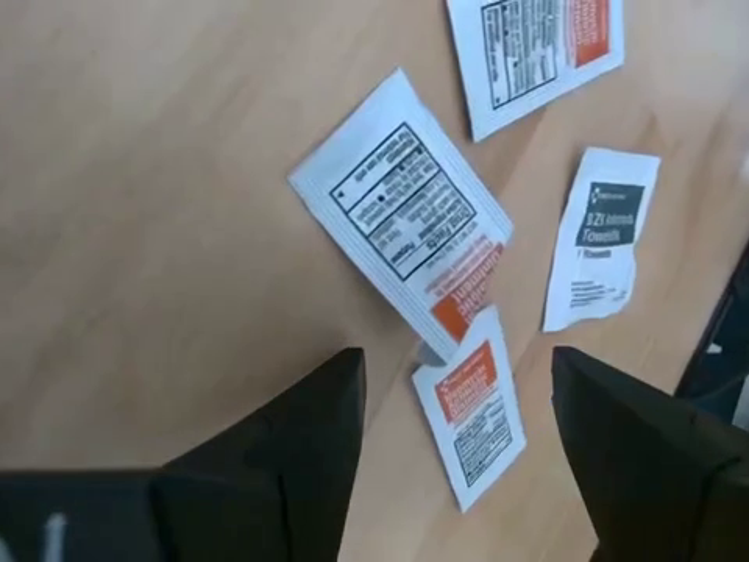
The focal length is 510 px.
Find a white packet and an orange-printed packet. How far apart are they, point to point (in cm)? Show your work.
White packet: pixel (392, 192), depth ~ 10.4 cm
Orange-printed packet: pixel (465, 389), depth ~ 14.1 cm
Difference across the image ~ 5.1 cm
Depth difference = 14.1 - 10.4 = 3.7 cm
Distance = sqrt(difference across the image**2 + depth difference**2) = sqrt(5.1**2 + 3.7**2) = 6.3 cm
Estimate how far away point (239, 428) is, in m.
0.069
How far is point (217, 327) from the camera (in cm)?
8.9
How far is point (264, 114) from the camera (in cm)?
8.4
